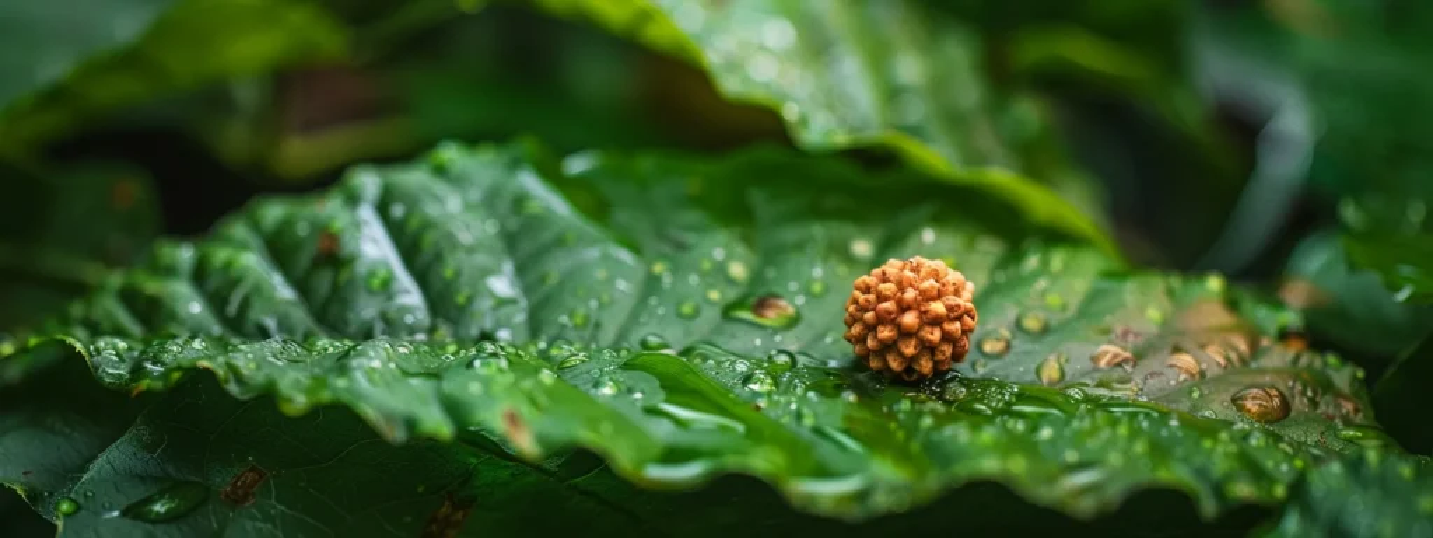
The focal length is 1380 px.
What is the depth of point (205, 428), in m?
0.122
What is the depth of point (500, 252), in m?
0.145
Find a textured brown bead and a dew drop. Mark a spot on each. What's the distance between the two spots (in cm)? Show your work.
Textured brown bead: pixel (910, 317), depth ~ 11.7 cm
Dew drop: pixel (168, 502), depth ~ 11.9 cm
Difference in the image plane ~ 6.6 cm
Depth difference = 11.9 - 11.7 = 0.2 cm
Straight-line distance = sqrt(difference in the image plane**2 + depth difference**2) = sqrt(6.6**2 + 0.2**2) = 6.6 cm
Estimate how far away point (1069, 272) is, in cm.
14.2
